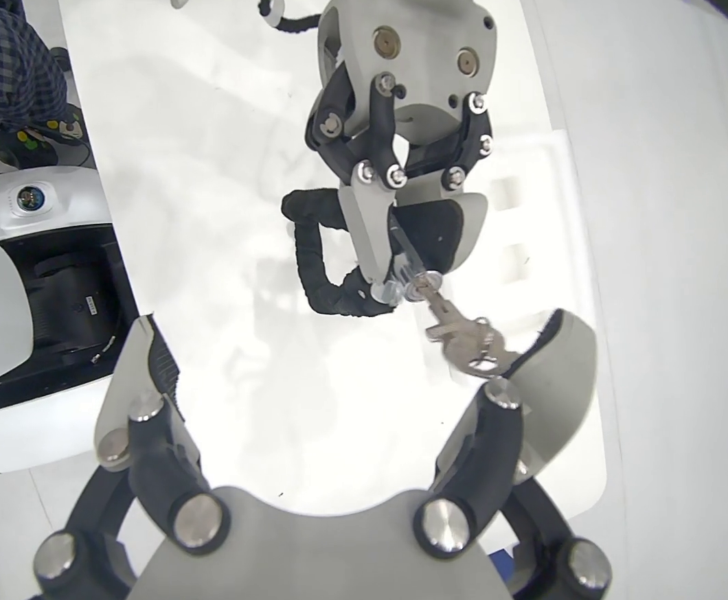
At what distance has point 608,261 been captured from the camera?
1.25 metres

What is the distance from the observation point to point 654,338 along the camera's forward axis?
133.5 cm

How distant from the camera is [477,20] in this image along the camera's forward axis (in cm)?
13.6

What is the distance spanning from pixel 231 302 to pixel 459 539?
1.270 feet

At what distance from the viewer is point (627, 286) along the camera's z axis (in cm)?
128.1

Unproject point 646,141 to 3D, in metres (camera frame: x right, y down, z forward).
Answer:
(1.076, -0.604, 1.254)

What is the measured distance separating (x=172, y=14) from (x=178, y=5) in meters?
0.01

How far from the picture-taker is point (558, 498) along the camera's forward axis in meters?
0.53

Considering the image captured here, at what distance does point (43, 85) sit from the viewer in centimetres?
50.0

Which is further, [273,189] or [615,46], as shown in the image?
[615,46]

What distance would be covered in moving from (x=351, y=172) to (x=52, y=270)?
2.602 ft

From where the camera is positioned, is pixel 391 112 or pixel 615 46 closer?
pixel 391 112

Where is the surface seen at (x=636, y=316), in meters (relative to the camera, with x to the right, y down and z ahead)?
(1.046, 0.065, 1.303)

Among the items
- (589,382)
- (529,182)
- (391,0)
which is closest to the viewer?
(589,382)

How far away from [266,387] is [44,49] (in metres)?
0.72

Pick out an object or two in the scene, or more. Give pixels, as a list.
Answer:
- looped black cable (310, 272)

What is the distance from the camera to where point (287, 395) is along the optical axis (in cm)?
41.9

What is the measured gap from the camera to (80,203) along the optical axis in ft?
1.81
